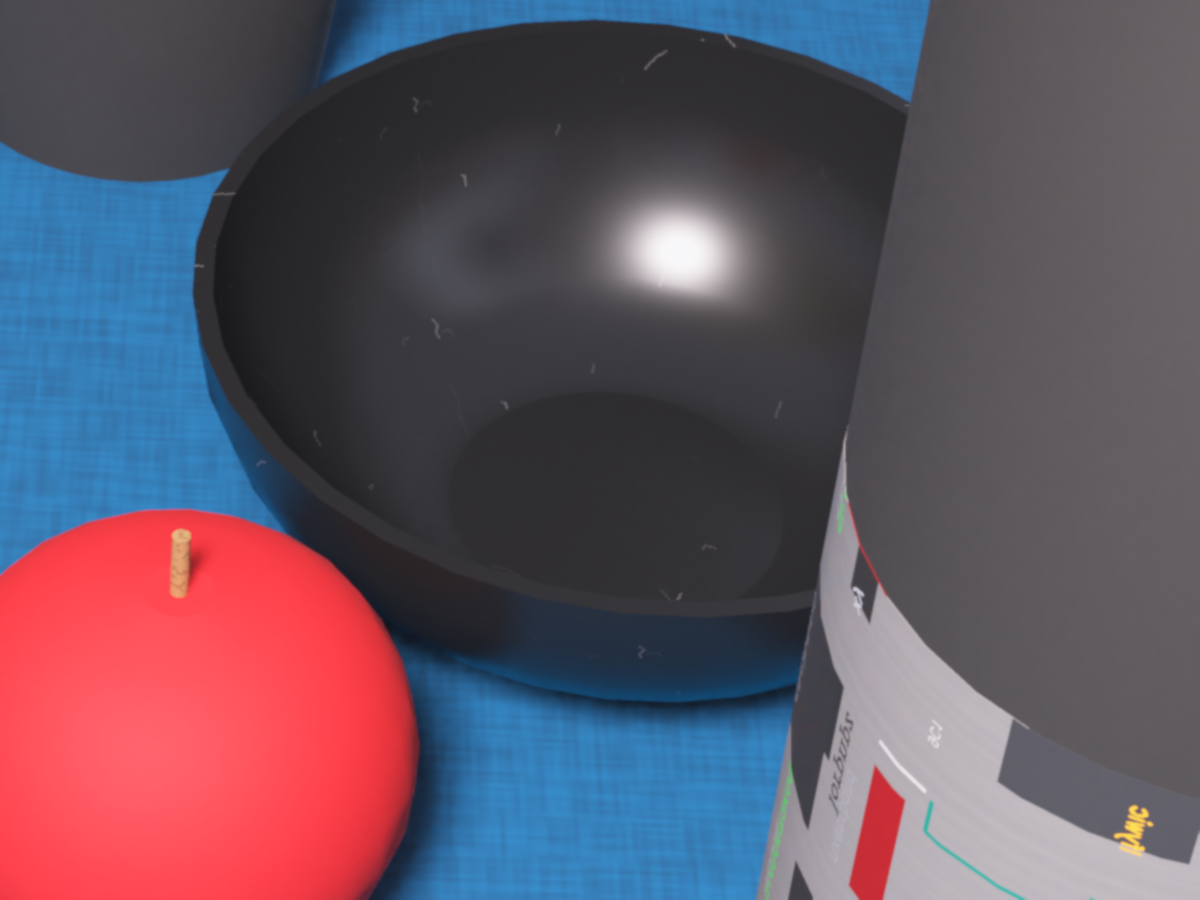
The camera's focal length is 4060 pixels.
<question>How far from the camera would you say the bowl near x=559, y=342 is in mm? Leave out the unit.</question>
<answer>664</answer>
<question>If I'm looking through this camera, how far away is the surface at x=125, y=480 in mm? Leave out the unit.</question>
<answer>638</answer>
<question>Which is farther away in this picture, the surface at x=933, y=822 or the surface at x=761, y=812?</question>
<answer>surface at x=761, y=812</answer>
